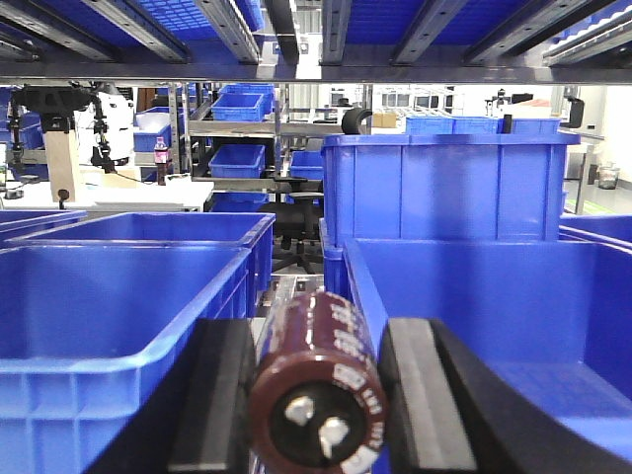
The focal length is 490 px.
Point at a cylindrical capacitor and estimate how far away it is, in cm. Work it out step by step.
Pixel: (325, 346)
Edge pixels: (255, 382), (380, 382)
Apparent size = 380 - 255 = 125 px
Actual size ≈ 2.6 cm
Distance from the camera = focal length * actual size / apparent size = 490 * 2.6 / 125 = 10.2 cm
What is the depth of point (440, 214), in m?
0.69
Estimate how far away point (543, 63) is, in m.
0.98
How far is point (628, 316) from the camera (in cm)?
58.1
